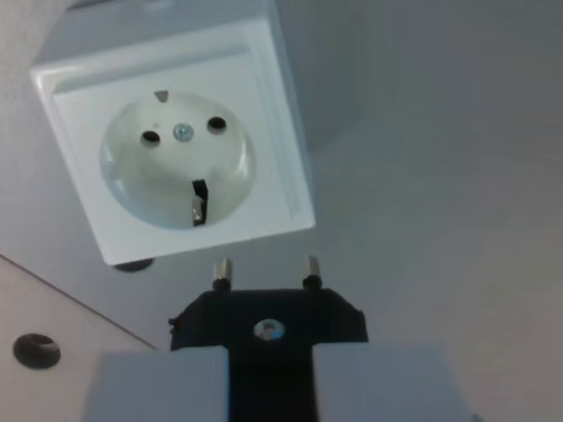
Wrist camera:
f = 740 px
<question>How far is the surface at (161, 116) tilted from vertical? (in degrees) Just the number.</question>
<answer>77</answer>
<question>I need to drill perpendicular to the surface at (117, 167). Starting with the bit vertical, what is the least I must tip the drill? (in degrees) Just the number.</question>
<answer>67</answer>
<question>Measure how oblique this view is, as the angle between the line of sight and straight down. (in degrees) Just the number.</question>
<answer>31</answer>
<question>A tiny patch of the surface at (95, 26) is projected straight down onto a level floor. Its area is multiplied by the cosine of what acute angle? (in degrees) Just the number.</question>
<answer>87</answer>
